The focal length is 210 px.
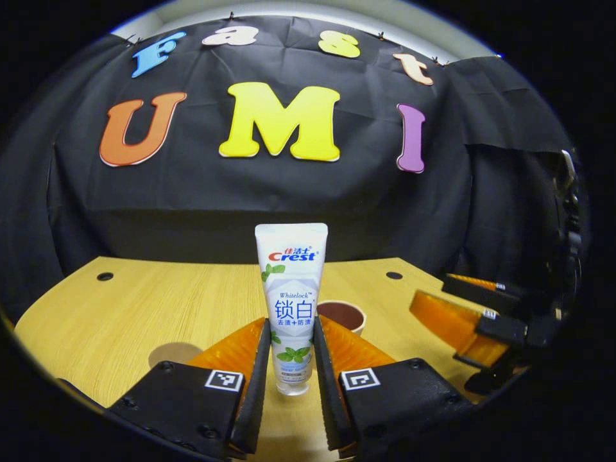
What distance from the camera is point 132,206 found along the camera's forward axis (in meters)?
0.417

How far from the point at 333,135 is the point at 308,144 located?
0.316 ft

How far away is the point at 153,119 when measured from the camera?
38.5 centimetres

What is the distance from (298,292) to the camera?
0.113 meters

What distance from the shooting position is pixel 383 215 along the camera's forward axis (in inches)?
25.94

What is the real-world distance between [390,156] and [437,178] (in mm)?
248

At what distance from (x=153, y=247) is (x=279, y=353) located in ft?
1.821

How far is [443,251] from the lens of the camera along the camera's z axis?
0.750 m

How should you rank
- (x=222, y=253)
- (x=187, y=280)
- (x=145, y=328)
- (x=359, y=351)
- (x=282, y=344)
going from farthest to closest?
(x=222, y=253) → (x=187, y=280) → (x=145, y=328) → (x=282, y=344) → (x=359, y=351)

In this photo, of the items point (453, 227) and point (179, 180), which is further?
point (453, 227)

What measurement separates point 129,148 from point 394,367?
72.0 centimetres

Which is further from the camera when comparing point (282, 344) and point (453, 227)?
point (453, 227)

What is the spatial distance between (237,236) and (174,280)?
0.224m

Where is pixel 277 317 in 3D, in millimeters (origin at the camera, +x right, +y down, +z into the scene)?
(-18, 61, 116)

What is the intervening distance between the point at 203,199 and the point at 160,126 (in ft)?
0.986

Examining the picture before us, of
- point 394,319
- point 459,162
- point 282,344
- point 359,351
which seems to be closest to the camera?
point 359,351

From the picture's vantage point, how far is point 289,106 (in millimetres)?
511

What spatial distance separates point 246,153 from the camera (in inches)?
20.12

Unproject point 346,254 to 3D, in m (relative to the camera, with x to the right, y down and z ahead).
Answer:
(0.125, 0.086, 0.657)

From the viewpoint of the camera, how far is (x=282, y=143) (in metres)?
0.533

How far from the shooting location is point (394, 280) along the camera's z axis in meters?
0.521

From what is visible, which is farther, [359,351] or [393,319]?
[393,319]

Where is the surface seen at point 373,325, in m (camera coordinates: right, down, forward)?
(0.120, 0.187, 0.315)
